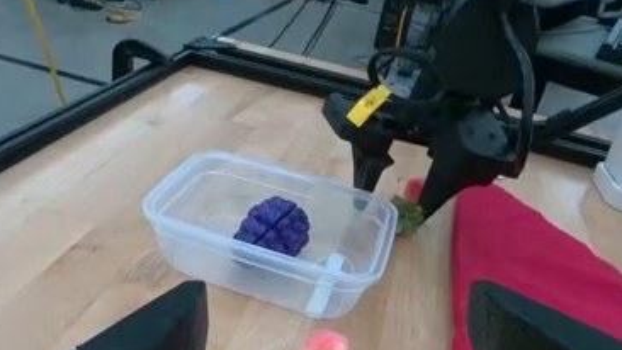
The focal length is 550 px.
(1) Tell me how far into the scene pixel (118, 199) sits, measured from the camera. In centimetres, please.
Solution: 46.3 centimeters from the camera.
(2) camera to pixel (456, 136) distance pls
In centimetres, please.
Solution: The camera is 41.2 centimeters from pixel (456, 136).
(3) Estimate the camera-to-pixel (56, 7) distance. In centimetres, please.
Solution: The camera is 392.5 centimeters from pixel (56, 7).
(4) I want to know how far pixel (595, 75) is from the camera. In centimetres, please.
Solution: Looks like 103.7 centimeters.
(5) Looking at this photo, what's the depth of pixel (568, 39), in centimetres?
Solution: Roughly 117.1 centimeters.
